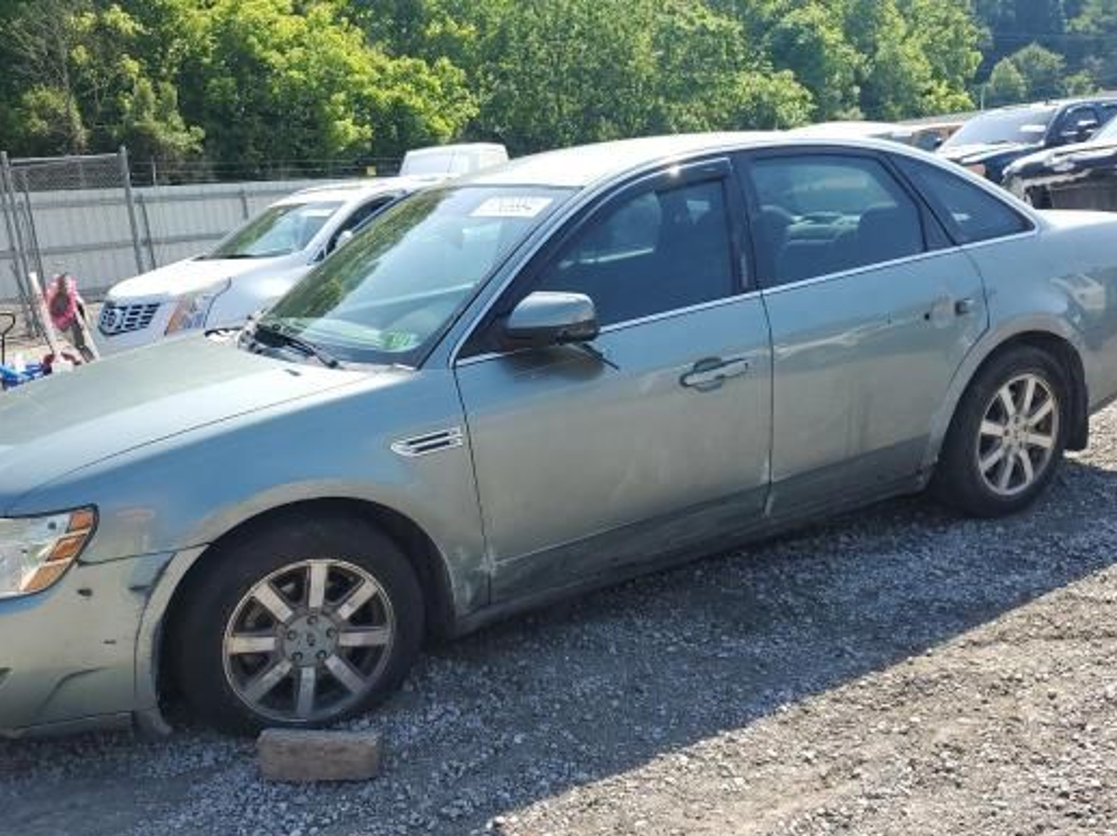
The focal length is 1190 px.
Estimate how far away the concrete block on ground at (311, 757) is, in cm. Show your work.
Opposite edges: (255, 756), (382, 756)
True span ~ 37.9 cm
Span in the image = 382 - 255 = 127 px
Depth = focal length * true span / span in the image = 1190 * 37.9 / 127 = 355.1 cm
